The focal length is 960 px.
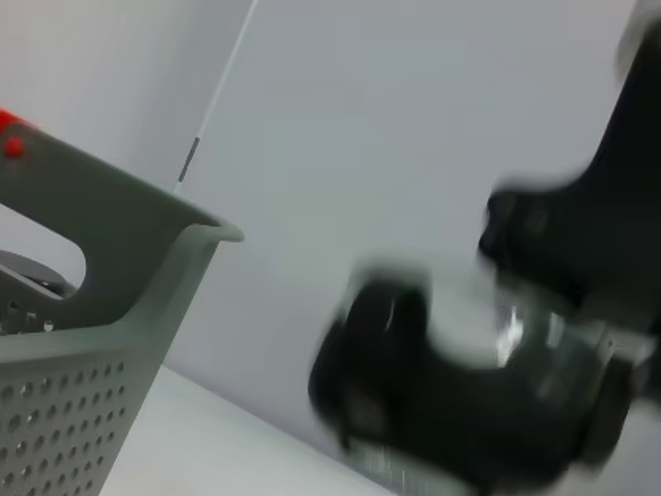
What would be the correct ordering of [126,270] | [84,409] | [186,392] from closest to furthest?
[84,409], [126,270], [186,392]

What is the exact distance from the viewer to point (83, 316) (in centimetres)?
40.0

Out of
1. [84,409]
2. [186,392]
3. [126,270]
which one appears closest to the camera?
[84,409]

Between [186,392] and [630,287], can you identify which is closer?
[630,287]

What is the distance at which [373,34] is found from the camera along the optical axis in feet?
2.761

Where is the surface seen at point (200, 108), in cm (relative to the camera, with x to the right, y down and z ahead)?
(-11.6, -12.5, 86.4)

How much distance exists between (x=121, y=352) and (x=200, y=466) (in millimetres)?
370

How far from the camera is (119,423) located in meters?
0.341

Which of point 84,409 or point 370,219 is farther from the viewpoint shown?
point 370,219

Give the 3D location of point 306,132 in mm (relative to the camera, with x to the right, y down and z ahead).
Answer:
(-21, -101, 850)

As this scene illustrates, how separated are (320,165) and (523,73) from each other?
0.182 m

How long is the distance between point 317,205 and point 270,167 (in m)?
0.055

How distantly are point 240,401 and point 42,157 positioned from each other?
48.6 cm

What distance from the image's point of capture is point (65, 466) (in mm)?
307

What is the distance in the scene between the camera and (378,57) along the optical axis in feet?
2.758

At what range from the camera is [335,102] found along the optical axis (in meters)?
0.847

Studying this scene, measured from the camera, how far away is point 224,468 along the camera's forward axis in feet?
2.219

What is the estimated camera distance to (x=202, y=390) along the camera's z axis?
0.834 meters

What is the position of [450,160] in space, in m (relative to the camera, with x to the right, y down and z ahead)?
(0.101, -0.073, 0.831)

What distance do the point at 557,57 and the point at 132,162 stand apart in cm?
35.7

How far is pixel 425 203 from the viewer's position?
0.834 meters

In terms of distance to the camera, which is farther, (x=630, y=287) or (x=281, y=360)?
(x=281, y=360)

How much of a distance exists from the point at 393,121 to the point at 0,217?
340 mm
